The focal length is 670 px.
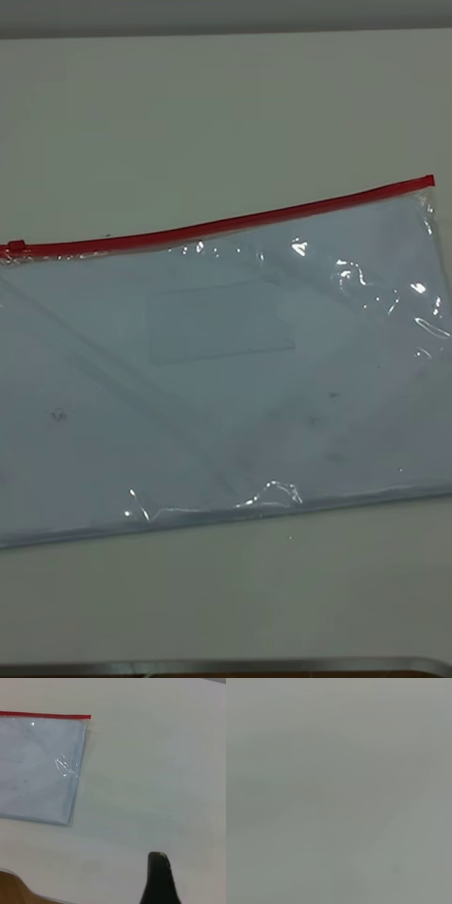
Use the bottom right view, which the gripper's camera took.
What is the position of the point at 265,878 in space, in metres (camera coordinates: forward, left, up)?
(0.438, 0.048, -0.057)

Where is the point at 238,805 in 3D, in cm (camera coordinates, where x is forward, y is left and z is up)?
(45.8, 6.8, -1.0)

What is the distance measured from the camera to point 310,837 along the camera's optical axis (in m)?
0.45

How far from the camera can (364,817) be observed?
45.7cm

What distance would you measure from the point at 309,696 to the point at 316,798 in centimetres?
7.9

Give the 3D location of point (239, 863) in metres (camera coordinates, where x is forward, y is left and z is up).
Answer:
(0.441, 0.066, -0.048)

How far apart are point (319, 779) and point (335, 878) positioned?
71 millimetres

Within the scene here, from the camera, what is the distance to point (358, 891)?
435 millimetres

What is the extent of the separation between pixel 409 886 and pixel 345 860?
0.04 meters

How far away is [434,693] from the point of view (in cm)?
49.4

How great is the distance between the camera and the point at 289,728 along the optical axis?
18.94 inches

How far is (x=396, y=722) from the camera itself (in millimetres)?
485

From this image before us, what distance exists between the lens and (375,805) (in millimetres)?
460

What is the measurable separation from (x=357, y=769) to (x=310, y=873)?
8.1cm

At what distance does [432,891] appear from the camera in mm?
437

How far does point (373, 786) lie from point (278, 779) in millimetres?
65

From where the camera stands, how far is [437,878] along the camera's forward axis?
44.0 centimetres
